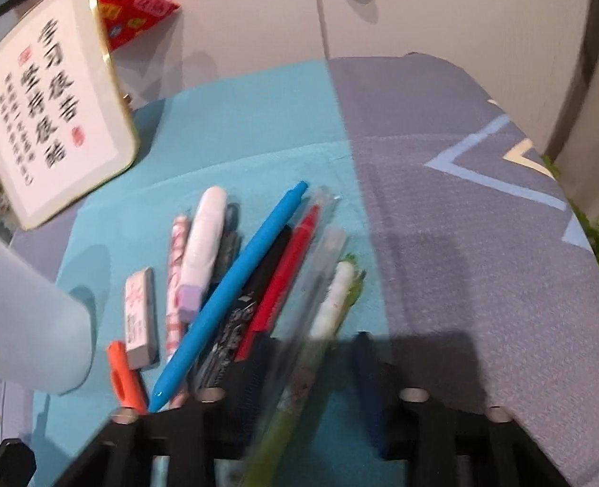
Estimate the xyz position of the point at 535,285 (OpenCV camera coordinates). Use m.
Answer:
(0.126, 0.020, 0.118)

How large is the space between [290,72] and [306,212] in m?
0.219

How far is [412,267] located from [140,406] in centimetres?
15.4

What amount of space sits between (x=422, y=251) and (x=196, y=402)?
0.410 ft

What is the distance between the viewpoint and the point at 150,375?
0.425 feet

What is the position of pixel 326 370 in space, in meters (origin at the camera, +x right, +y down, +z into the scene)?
(0.011, 0.055, 0.119)

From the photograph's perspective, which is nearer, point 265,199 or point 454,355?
point 454,355

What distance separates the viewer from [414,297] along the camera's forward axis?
0.426 feet

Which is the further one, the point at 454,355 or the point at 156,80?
the point at 156,80

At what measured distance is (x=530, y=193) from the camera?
0.149 meters

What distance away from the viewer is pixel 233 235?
0.162 metres

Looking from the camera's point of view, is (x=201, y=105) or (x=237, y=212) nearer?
(x=237, y=212)

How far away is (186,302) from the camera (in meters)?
0.127

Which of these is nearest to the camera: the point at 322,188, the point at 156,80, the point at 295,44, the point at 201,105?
the point at 322,188

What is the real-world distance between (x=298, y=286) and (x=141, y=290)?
3.55 inches

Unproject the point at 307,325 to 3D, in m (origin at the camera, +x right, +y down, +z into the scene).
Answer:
(0.003, 0.036, 0.127)

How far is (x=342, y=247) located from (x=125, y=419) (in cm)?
12.5

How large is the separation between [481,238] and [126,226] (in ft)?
0.786

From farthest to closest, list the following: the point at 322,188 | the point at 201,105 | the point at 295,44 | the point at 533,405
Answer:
the point at 295,44, the point at 201,105, the point at 322,188, the point at 533,405

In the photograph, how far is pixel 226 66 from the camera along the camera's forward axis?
463 mm

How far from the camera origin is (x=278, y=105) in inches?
9.75

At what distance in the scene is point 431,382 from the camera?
106 millimetres

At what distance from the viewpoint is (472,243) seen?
0.139 meters
